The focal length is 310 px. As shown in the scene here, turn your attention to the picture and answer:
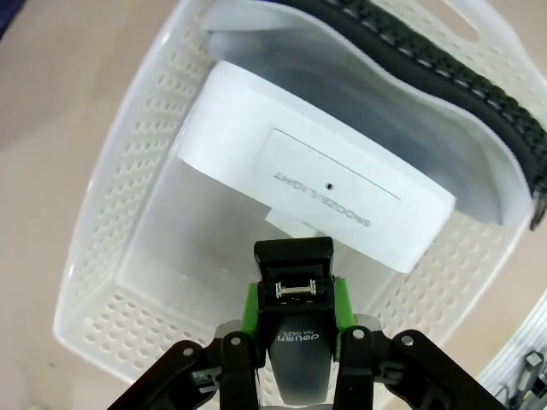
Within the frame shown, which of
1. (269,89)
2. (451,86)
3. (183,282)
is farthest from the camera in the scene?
(183,282)

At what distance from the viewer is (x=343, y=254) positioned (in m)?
0.22

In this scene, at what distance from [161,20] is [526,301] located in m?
0.43

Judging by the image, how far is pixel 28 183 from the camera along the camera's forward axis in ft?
0.65

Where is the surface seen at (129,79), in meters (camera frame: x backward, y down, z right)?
(-0.183, -0.090, -0.099)

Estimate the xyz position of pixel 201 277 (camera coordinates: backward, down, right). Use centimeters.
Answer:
(-22.1, 4.9, -5.4)

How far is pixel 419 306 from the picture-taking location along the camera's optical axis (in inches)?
7.40

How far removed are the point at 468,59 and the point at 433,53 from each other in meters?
0.14

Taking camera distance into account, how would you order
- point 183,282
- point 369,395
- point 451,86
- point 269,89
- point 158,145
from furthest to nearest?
1. point 183,282
2. point 158,145
3. point 269,89
4. point 451,86
5. point 369,395

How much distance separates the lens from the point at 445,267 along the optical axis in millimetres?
181

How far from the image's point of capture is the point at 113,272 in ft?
0.69

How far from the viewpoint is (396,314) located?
0.674 ft

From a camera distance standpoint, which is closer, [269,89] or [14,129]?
[269,89]

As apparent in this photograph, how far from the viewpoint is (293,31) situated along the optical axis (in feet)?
0.35

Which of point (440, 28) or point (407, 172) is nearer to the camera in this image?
point (407, 172)

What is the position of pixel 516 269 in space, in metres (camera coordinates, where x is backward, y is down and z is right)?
(-0.235, 0.058, 0.237)

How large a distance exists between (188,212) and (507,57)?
285 mm

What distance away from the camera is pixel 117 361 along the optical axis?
165 mm

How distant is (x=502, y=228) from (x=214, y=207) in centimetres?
18.6

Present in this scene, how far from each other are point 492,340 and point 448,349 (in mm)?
64

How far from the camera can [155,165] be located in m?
0.18

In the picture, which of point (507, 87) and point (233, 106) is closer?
point (233, 106)

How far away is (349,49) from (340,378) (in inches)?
4.24
